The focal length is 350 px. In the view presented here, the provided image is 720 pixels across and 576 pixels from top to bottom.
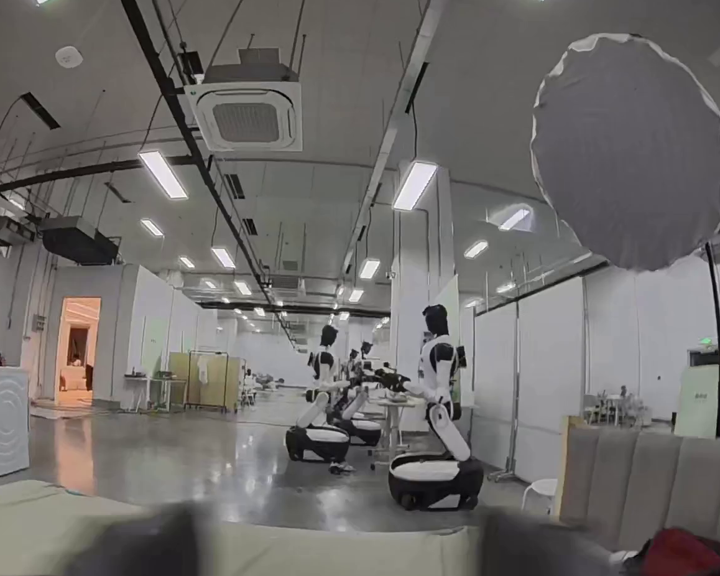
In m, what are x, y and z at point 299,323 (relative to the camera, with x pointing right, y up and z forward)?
(-1.432, -0.814, 8.234)

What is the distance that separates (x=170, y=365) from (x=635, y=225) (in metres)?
8.200

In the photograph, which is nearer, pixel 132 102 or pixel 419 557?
pixel 419 557

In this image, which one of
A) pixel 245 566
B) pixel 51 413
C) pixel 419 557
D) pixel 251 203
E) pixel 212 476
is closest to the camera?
pixel 245 566

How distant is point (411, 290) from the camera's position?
6.260 metres

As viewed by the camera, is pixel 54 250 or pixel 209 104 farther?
pixel 54 250

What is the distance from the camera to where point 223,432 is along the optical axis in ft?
16.462

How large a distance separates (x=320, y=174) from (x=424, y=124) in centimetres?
235.8

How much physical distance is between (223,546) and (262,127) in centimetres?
341.2

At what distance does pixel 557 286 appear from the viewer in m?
2.738

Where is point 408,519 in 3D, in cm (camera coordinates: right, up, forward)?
(35.5, -153.8, 201.5)

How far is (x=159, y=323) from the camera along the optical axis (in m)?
6.940

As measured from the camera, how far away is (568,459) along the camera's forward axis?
0.968 m

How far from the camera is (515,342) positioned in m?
3.306

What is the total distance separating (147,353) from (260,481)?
510.8 cm

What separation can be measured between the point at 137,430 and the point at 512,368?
5162 mm

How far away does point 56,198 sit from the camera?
5.613m

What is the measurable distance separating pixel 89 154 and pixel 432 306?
7064 mm

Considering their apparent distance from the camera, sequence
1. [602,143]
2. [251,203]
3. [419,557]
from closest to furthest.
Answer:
[419,557], [602,143], [251,203]

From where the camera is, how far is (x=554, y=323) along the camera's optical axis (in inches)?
106.27

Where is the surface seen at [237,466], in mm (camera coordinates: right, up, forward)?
(-1284, -1826, 3183)

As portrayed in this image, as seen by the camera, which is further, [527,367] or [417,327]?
[417,327]

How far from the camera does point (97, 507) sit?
752 mm
